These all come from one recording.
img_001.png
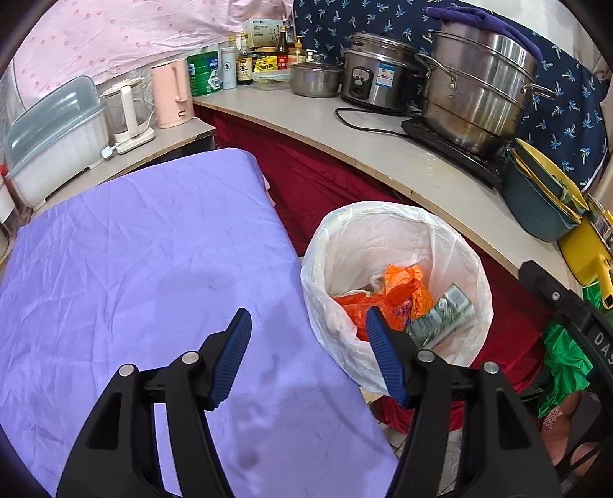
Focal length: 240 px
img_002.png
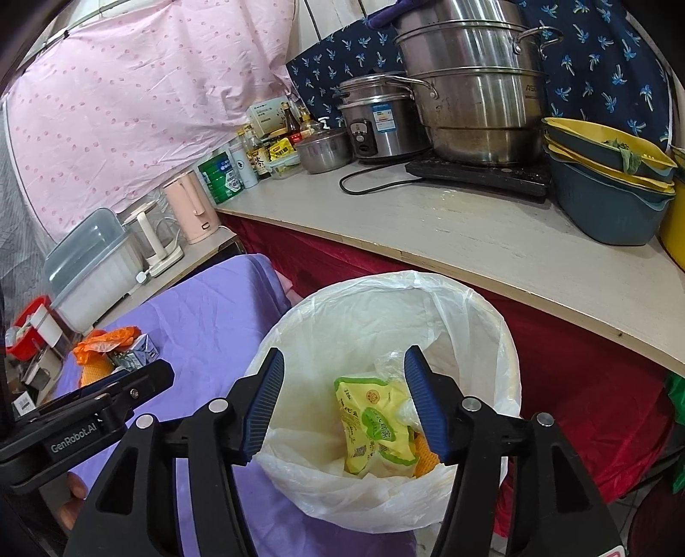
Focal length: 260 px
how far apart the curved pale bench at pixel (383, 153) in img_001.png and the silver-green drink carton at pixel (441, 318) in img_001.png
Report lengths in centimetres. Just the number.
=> 32.5
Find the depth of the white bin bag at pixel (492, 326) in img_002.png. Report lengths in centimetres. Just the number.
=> 21.8
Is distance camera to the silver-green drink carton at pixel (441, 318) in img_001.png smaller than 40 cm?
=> yes
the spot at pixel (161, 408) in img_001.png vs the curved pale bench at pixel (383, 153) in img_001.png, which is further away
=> curved pale bench at pixel (383, 153) in img_001.png
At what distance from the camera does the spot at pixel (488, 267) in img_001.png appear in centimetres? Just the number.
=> 31.2
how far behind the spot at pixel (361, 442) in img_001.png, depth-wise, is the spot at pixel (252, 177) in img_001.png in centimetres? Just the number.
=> 23.7
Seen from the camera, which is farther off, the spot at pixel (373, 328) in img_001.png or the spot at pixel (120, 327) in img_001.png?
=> spot at pixel (120, 327) in img_001.png
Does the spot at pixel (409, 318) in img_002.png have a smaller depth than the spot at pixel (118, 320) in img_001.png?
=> no
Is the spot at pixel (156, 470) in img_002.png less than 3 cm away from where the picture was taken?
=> no
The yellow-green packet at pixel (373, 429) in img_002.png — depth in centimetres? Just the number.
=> 27.9
